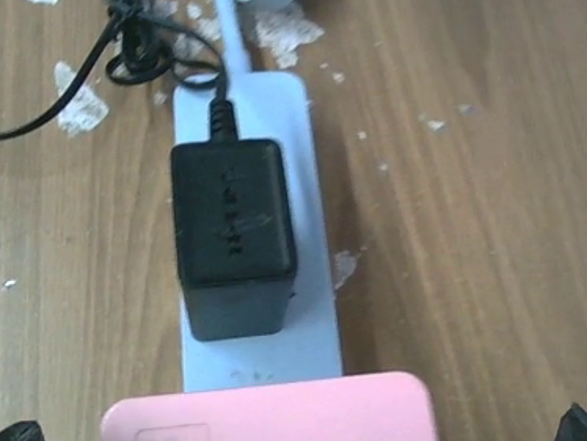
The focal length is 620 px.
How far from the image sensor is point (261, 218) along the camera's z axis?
13.3cm

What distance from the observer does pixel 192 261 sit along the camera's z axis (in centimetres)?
12.8

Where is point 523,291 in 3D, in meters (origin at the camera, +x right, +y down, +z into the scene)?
(0.080, 0.025, 0.211)

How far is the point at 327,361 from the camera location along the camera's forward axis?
0.169m

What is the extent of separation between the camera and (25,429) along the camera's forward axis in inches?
3.44

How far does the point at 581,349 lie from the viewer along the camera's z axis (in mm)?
203

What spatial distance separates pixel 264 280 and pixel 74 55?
15.7 cm

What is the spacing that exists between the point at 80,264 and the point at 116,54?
84 millimetres

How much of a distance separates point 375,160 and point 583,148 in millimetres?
82

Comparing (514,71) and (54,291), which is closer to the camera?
(54,291)

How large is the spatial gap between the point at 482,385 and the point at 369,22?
151 mm

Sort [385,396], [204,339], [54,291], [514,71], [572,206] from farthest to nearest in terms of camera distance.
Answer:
[514,71] → [572,206] → [54,291] → [204,339] → [385,396]

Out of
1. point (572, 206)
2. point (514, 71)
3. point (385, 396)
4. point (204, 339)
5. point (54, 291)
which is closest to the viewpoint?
point (385, 396)

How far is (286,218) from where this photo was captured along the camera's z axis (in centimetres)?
13.4

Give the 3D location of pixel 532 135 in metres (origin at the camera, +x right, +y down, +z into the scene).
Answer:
(0.093, -0.033, 0.238)

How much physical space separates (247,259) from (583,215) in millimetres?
151

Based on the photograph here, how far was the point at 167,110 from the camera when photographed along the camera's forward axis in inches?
9.17

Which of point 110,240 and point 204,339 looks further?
point 110,240

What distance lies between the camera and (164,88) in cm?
23.7

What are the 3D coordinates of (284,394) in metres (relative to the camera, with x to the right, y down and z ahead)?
(-0.002, 0.031, 0.108)

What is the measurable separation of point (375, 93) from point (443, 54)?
36 millimetres

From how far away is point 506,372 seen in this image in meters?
0.198

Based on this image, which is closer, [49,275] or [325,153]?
[49,275]
